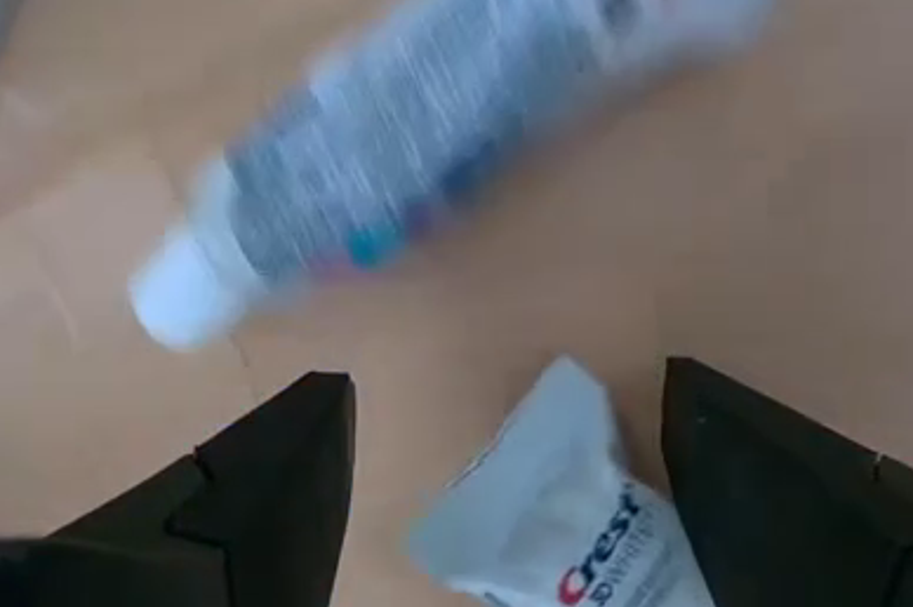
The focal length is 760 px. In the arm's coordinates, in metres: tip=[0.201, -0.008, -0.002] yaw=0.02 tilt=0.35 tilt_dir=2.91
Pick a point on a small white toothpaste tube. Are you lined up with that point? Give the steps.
Small white toothpaste tube: pixel (582, 551)
Where the gripper would land: (527, 351)
Gap right in the picture: about 0.014 m
Gap up in the picture: about -0.019 m
Picture right, in the arm's axes = (cos(yaw), sin(yaw)) = (cos(0.02), sin(0.02)) = (1.000, 0.020)
Picture up, in the arm's axes = (-sin(yaw), cos(yaw)) = (-0.020, 1.000)
Move = gap right * picture right + gap up * picture up = 0.014 * (1.000, 0.020) + (-0.019) * (-0.020, 1.000) = (0.014, -0.019) m
Target = tip + move = (0.201, -0.008) + (0.014, -0.019) = (0.215, -0.027) m
Length of the move = sqrt(0.014^2 + (-0.019)^2) = 0.024 m
Lined up (within 0.02 m)? 0.024 >= 0.02, so no
